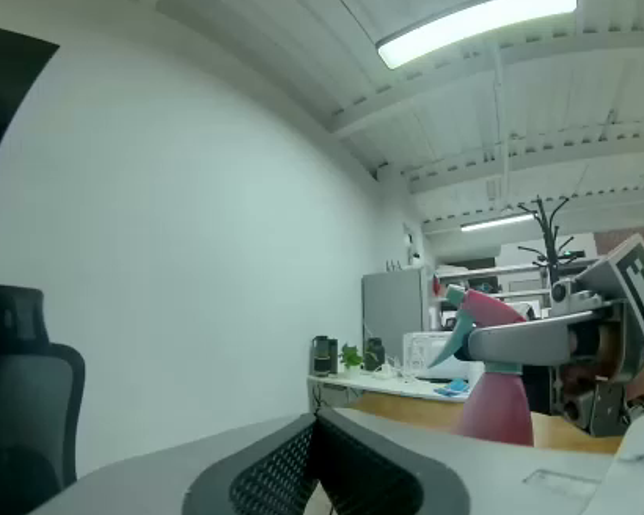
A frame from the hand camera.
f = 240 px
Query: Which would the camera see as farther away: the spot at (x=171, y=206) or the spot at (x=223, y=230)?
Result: The spot at (x=223, y=230)
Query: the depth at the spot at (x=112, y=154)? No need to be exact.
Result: Approx. 66 cm
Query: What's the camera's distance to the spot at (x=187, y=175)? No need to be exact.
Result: Approx. 92 cm
